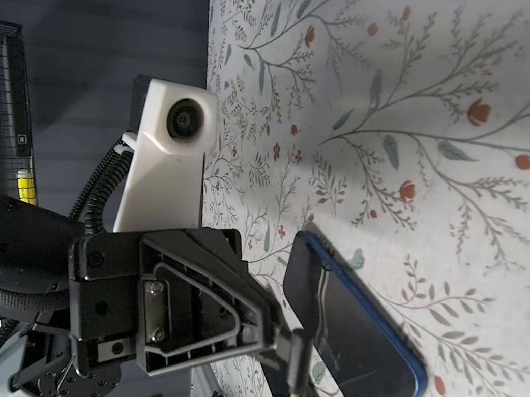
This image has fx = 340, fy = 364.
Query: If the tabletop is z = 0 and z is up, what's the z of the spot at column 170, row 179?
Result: 13.5 centimeters
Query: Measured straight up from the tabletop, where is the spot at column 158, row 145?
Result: 14.1 centimeters
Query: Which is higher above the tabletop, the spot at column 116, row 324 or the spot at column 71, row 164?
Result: the spot at column 71, row 164
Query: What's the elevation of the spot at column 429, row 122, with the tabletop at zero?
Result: 0.0 centimeters
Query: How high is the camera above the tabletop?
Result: 16.4 centimeters
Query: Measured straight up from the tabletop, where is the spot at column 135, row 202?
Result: 15.1 centimeters
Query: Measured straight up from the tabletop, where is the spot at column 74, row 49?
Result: 21.1 centimeters
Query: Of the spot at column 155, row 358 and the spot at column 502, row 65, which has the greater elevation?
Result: the spot at column 155, row 358
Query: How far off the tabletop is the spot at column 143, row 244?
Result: 14.9 centimeters
